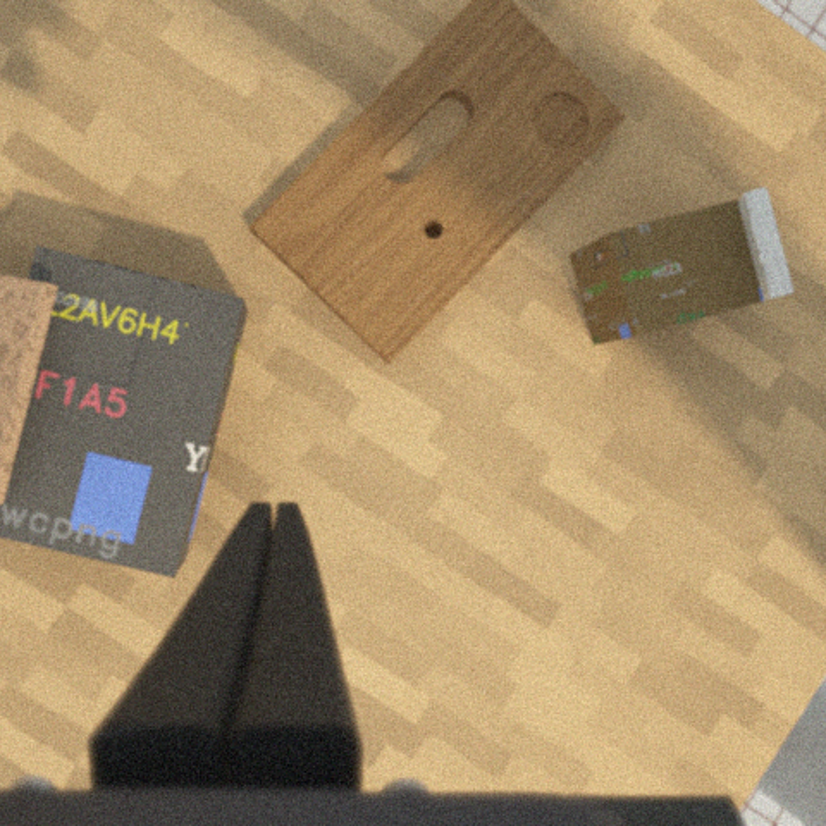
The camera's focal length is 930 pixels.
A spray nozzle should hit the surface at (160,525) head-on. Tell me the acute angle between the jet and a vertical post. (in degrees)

0 degrees

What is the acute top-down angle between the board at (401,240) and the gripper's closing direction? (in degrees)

47 degrees

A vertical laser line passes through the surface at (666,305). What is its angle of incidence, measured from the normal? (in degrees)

0 degrees

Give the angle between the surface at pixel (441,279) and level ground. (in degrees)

0 degrees

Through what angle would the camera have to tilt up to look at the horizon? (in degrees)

82 degrees

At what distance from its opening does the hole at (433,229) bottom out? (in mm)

10mm

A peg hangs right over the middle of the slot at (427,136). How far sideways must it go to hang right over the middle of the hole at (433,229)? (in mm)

40mm

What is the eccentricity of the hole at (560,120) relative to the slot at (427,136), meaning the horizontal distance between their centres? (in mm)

60mm

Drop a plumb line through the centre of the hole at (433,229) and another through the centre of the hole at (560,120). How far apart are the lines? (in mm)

74mm

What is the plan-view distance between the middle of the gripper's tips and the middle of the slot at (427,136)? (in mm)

157mm

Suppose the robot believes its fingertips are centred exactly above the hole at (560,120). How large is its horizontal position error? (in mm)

196mm

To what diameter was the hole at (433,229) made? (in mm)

8mm

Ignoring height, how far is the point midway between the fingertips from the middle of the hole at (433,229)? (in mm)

123mm

